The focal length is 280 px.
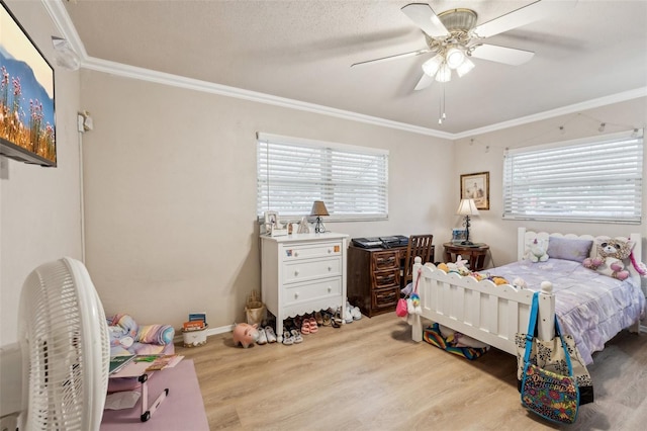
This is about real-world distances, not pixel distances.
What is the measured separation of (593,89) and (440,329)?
9.30ft

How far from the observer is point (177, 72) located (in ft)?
8.22

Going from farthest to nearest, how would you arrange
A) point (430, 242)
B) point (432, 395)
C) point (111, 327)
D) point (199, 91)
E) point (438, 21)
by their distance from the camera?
point (430, 242)
point (199, 91)
point (111, 327)
point (432, 395)
point (438, 21)

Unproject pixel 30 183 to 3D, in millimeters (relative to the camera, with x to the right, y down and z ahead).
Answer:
(-1427, -155, 1379)

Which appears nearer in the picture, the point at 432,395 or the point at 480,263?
the point at 432,395

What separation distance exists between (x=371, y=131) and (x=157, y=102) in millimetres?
2463

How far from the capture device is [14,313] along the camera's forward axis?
3.90ft

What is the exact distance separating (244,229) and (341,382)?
5.55 ft

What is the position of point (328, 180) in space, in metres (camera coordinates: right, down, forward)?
(0.06, -0.43, 3.45)

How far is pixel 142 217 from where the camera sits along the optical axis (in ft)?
8.22

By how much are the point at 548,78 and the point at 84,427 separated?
3641 mm

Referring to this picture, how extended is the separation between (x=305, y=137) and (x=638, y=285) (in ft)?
11.9

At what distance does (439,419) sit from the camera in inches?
66.3

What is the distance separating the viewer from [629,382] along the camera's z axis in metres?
2.01

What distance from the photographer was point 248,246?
2.97 meters

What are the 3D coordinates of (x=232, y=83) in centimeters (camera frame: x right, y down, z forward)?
(-88, -127, 272)

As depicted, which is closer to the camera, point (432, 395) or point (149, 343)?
point (432, 395)

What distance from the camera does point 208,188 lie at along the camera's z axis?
2771 mm

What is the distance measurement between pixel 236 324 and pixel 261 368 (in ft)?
2.56

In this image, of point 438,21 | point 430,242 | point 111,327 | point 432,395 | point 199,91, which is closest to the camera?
point 438,21

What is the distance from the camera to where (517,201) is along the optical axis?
150 inches

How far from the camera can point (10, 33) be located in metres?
1.03

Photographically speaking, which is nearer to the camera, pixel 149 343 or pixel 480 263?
pixel 149 343
